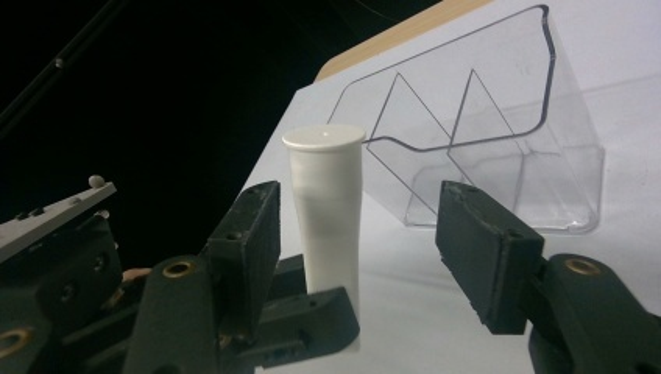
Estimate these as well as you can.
Input: Tell me how far into the scene the spot at pixel <644, 147> sits, measured from the camera. Answer in centimetres.
Output: 18 cm
Input: More than 13 cm between the camera and the spot at pixel <413, 67>? Return a boolean.
Output: True
Input: Tell me the distance from the viewpoint to the spot at pixel <192, 165>. Answer in centimetres.
Output: 105 cm
Input: The spot at pixel <644, 147> is how far from the spot at pixel <594, 38> in centimetres?
Output: 10 cm
Input: From the camera's point of view, is the spot at pixel <594, 38> more than 50 cm away? Return a boolean.
Output: False
Input: is the camera less than 4 cm away from the spot at pixel <571, 259>
Return a boolean.
Output: False
Input: What depth does the camera see the spot at pixel <533, 47> at in centimetres?
Output: 16 cm
